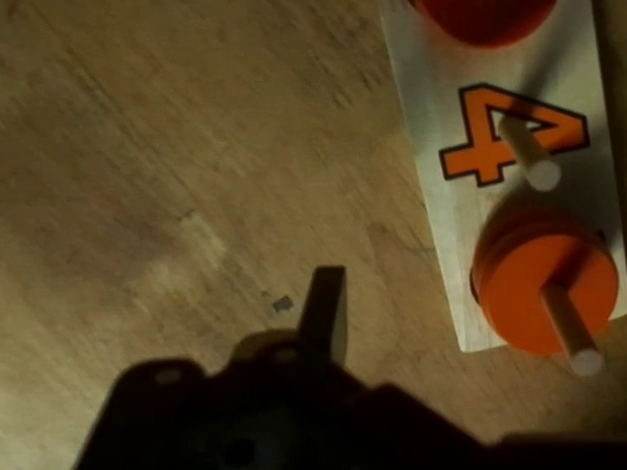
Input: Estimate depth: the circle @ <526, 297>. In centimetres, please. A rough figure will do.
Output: Looks like 16 centimetres.
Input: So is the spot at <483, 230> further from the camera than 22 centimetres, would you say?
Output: No.
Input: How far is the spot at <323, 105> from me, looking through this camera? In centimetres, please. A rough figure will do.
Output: Roughly 18 centimetres from the viewpoint.
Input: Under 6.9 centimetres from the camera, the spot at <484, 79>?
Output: No.
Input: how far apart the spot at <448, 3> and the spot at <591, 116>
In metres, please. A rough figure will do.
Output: ~0.05 metres
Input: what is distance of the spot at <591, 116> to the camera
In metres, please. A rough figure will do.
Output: About 0.16 metres.
